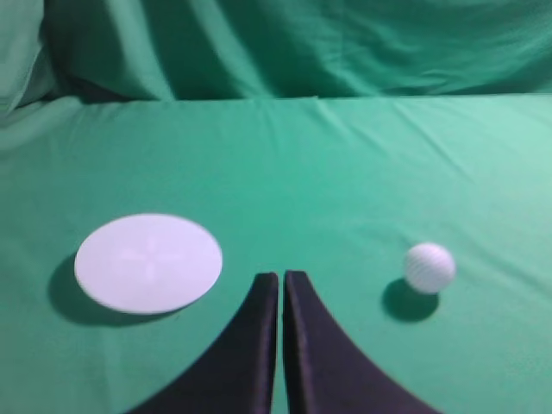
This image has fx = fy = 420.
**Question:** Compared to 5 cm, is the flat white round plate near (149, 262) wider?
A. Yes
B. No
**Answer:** A. Yes

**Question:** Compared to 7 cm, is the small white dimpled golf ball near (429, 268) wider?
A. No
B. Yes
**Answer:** A. No

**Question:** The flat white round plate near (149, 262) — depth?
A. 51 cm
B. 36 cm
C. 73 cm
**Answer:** B. 36 cm

